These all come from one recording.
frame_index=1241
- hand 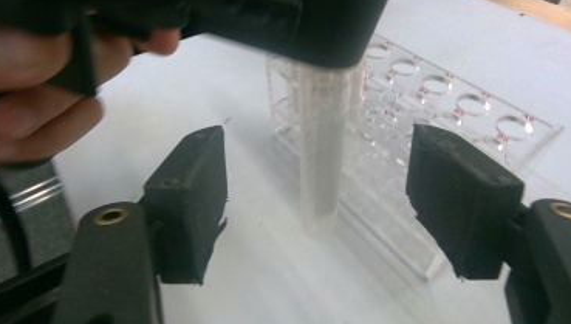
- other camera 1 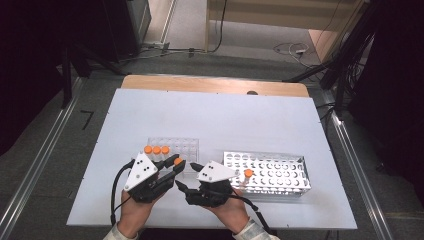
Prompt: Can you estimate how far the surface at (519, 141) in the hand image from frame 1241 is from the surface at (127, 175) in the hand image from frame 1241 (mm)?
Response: They're about 249mm apart.

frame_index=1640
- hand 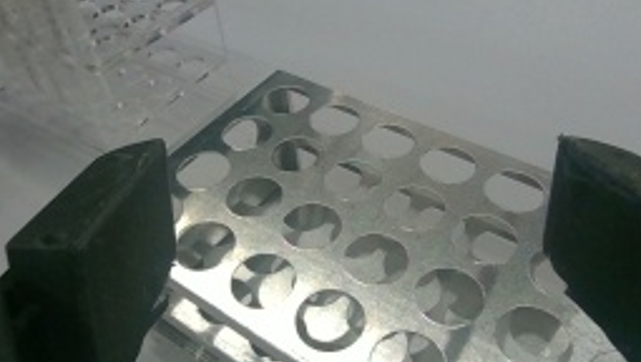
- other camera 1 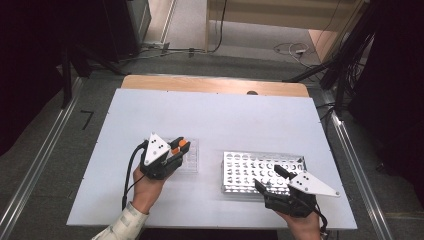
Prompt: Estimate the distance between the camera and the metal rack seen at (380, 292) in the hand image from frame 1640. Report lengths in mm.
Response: Maybe 150mm.

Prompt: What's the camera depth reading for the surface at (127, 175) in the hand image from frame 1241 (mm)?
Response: About 251mm.

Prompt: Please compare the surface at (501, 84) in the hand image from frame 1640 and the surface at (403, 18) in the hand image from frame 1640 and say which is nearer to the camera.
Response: The surface at (501, 84) in the hand image from frame 1640 is closest.

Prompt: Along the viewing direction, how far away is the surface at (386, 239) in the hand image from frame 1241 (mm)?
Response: It's 205mm away.

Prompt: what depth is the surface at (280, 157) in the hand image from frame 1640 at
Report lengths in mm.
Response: It's about 194mm away.

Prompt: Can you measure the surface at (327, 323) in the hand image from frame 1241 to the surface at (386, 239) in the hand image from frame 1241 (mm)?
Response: Straight line: 61mm.

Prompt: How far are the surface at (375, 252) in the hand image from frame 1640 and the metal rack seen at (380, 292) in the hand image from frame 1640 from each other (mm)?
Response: Around 17mm.

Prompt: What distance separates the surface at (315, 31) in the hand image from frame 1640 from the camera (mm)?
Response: Around 393mm.

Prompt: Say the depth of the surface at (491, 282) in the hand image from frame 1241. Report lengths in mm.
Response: Roughly 186mm from the viewpoint.

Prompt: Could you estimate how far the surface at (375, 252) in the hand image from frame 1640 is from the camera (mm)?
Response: About 164mm from the camera.

